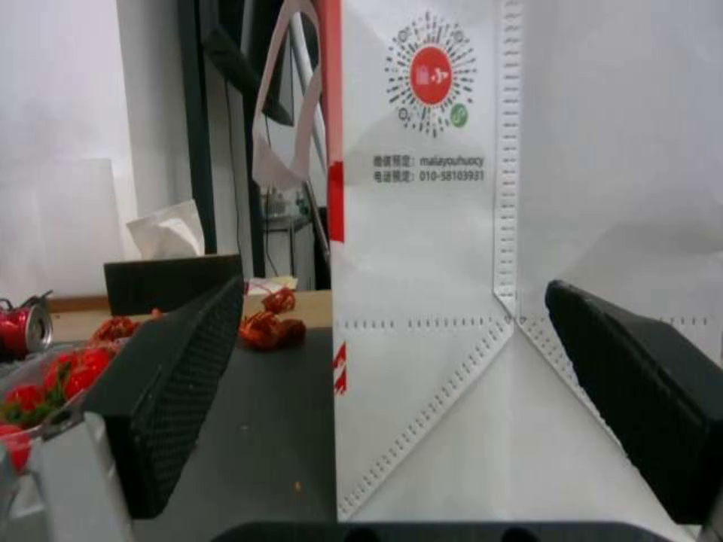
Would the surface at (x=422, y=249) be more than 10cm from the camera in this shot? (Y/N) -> Y
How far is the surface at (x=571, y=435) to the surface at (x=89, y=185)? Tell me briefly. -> The straight-line distance between the surface at (x=571, y=435) and the surface at (x=89, y=185) is 86.9cm.
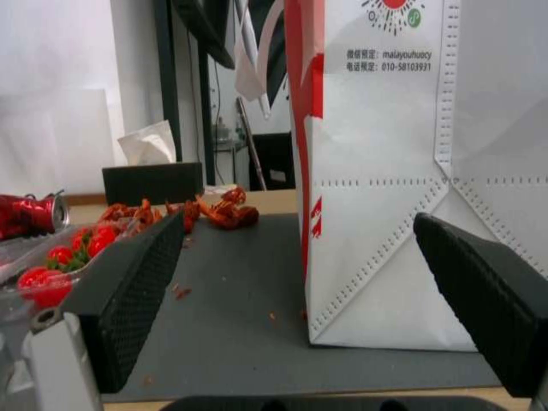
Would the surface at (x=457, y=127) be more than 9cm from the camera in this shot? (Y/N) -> Y
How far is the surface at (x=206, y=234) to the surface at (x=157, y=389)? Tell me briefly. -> The straight-line distance between the surface at (x=206, y=234) and the surface at (x=157, y=389) is 28.6cm.
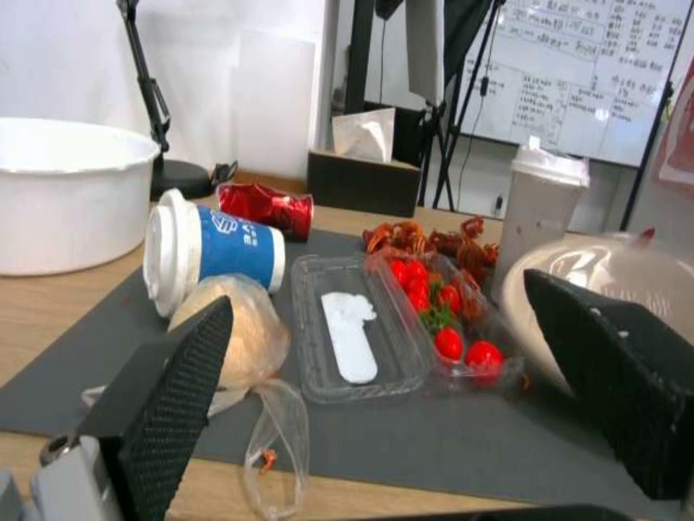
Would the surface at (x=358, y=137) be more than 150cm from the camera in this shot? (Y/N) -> N
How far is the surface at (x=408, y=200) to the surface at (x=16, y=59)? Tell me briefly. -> The straight-line distance between the surface at (x=408, y=200) and the surface at (x=16, y=59) is 84.8cm.
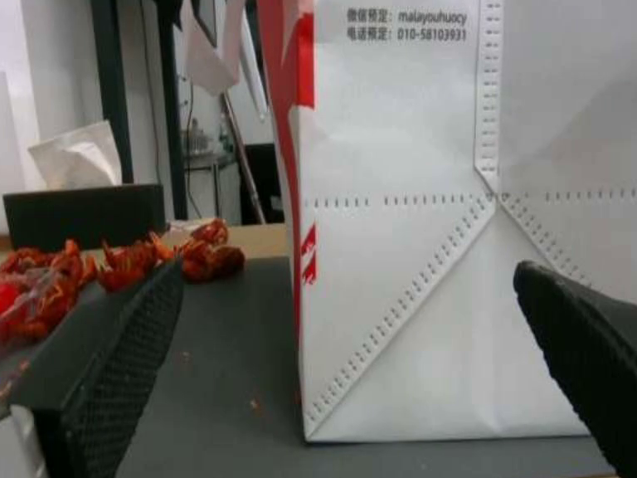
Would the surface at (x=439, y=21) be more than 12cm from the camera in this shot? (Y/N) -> Y
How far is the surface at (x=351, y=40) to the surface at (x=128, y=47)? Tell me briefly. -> The straight-line distance between the surface at (x=351, y=40) and the surface at (x=128, y=47) is 96.2cm.
